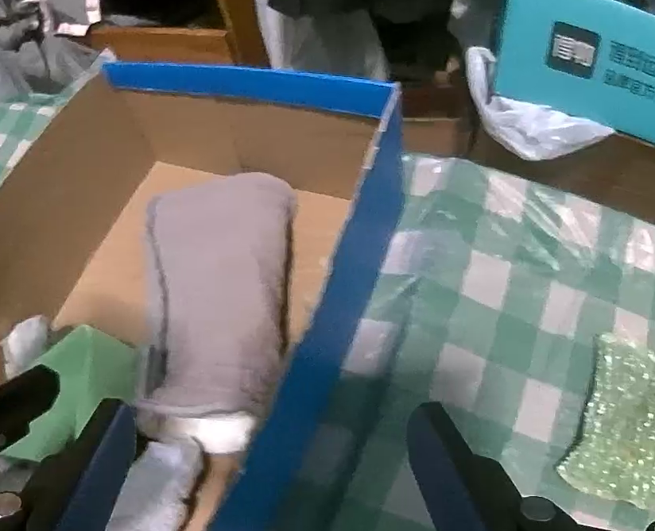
**What depth would a depth sensor at the camera report for the spot at pixel (143, 81) in millimetres?**
Roughly 313 mm.

**At what distance from the camera does the spot at pixel (36, 64) appear in millimetres?**
Roughly 753 mm.

**How far is the spot at pixel (620, 224) located from the spot at pixel (224, 49) in millimetres?**
Roughly 692 mm.

**Please give distance of the spot at pixel (36, 64) from the spot at pixel (15, 210). Measure in millimetres.**
Roughly 680 mm.

**So how far away from us is the spot at pixel (620, 224) in this picture in millimetres?**
Roughly 310 mm.

